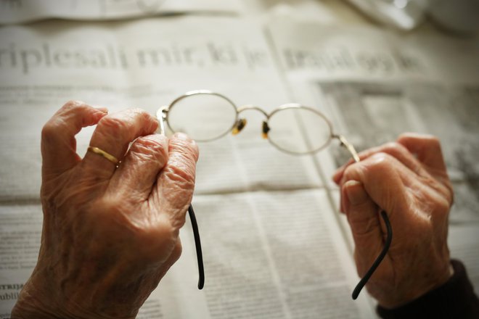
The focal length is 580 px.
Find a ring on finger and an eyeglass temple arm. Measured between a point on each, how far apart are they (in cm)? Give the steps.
Ring on finger: at (104, 155), depth ≈ 27.8 cm
Eyeglass temple arm: at (191, 212), depth ≈ 30.3 cm
Difference across the image ≈ 4.9 cm
Depth difference = 30.3 − 27.8 = 2.5 cm
Straight-line distance = √(difference across the image² + depth difference²) = √(4.9² + 2.5²) = 5.5 cm
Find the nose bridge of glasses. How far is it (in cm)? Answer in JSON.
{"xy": [243, 121], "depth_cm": 37.2}
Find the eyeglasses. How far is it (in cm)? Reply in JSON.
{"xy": [276, 129], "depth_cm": 42.5}
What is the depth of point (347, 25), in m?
0.508
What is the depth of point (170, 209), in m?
0.283
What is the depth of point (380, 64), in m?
0.488
